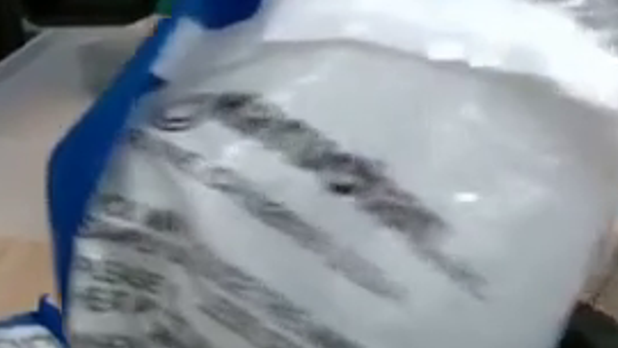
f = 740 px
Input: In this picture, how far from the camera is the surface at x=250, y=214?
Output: 0.071 metres
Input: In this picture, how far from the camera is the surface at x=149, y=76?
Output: 0.087 metres
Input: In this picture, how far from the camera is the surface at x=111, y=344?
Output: 0.079 metres
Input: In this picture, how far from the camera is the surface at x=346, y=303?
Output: 0.070 metres
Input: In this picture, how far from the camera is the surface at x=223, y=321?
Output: 0.071 metres
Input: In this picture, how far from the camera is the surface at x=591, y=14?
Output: 0.081 metres
